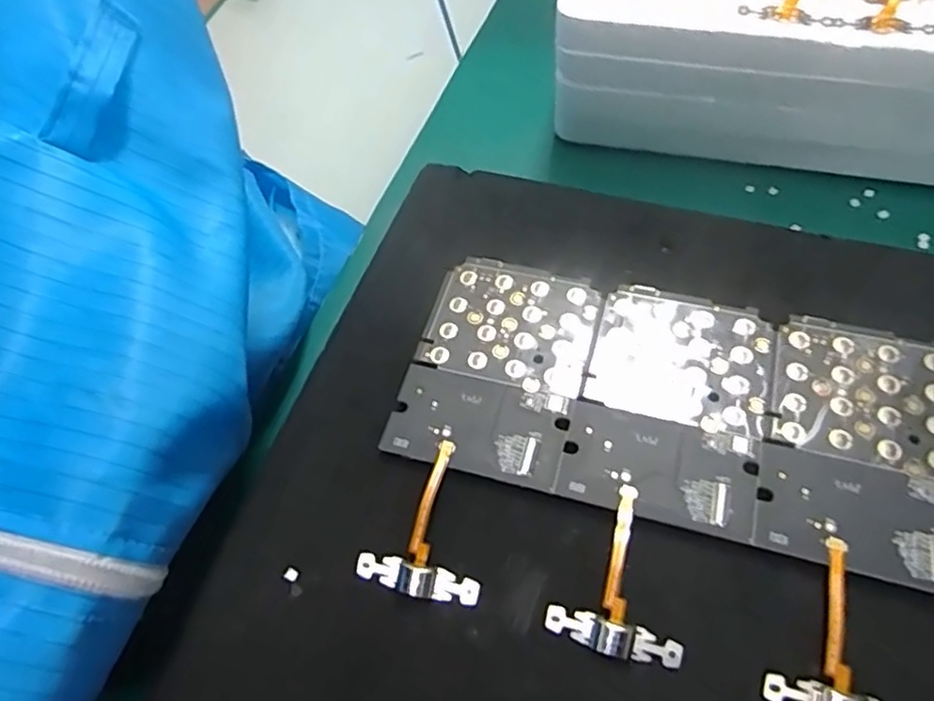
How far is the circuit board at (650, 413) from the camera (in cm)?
20.9
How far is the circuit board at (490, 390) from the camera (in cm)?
22.2
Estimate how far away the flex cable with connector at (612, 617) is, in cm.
18.4
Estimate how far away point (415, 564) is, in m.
0.20
